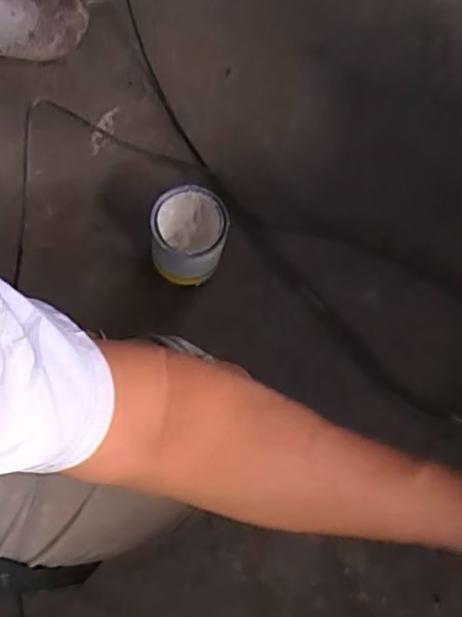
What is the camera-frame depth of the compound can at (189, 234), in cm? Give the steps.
Edge pixels: (190, 184), (190, 286)
Real span across the line of sight ~ 13.8 cm
Span in the image = 286 - 184 = 102 px
Focal length ~ 610 px
Distance from the camera = focal length * real span / span in the image = 610 * 13.8 / 102 = 82.5 cm
